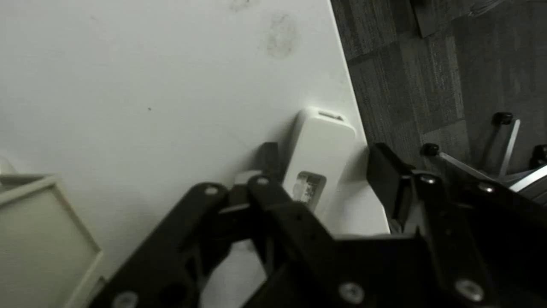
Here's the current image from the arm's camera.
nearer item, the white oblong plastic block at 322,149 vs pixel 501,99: The white oblong plastic block at 322,149
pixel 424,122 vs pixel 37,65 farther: Pixel 424,122
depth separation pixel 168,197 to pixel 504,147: 158.8 centimeters
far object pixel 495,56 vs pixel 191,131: Pixel 495,56
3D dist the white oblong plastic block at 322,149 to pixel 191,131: 6.6 centimeters
